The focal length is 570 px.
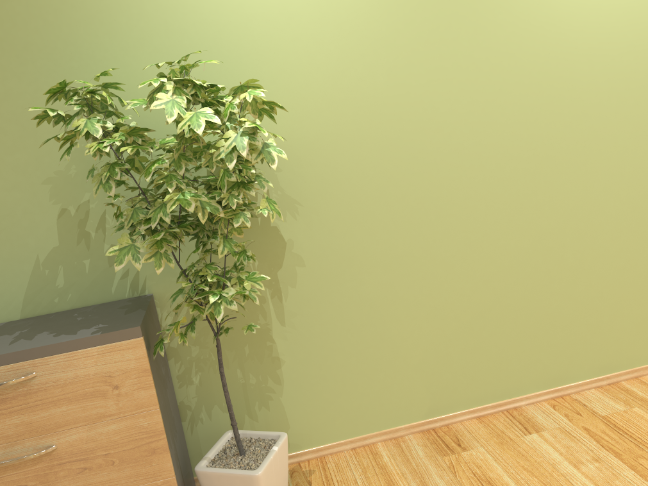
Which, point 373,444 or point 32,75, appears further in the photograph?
point 373,444

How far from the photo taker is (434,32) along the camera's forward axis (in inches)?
101

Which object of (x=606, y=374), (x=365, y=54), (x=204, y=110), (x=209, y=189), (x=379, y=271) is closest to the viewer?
(x=204, y=110)

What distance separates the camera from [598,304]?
297 centimetres

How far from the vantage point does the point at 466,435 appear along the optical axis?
2783mm

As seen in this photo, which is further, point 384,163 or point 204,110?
point 384,163

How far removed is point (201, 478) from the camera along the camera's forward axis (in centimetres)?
229

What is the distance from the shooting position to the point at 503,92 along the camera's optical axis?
2669 millimetres

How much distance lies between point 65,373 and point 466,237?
6.04 feet

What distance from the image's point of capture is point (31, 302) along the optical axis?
2.42m

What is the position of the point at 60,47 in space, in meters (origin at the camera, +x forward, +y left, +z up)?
(2.28, 1.06, 0.79)

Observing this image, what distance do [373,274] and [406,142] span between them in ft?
2.07

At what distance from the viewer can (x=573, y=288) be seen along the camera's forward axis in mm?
2923

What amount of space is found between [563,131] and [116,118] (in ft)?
6.77

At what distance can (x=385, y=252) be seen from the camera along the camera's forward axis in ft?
8.84

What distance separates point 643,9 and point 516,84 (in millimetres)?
732

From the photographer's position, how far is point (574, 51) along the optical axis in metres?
2.70

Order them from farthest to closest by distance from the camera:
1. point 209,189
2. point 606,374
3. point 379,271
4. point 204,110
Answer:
1. point 606,374
2. point 379,271
3. point 209,189
4. point 204,110

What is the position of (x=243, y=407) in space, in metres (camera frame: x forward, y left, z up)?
(2.69, 0.38, -0.78)

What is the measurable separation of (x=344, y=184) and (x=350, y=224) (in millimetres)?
187

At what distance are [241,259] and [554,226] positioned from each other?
1635 millimetres

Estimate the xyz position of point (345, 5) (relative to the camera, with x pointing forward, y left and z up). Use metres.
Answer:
(2.47, -0.09, 1.03)
